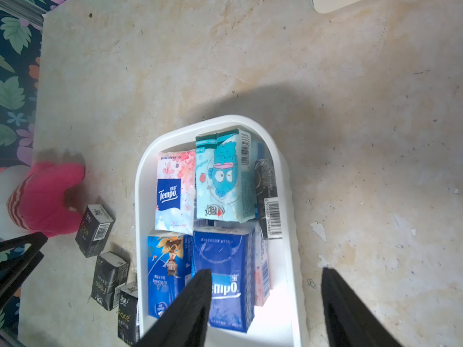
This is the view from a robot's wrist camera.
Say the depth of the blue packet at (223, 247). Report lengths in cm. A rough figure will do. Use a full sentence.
The range from the camera to the blue packet at (223, 247) is 16 centimetres.
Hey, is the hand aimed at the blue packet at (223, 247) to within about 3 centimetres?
no
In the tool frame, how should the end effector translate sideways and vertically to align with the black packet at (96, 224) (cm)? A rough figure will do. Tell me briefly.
Go 25 centimetres to the left and 11 centimetres down.
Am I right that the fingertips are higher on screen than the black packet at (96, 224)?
No.
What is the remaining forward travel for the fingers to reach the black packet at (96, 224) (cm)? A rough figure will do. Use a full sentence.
In the gripper's forward direction, the gap from the tips to the black packet at (96, 224) measures 17 centimetres.
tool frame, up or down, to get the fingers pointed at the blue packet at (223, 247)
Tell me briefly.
Go down.
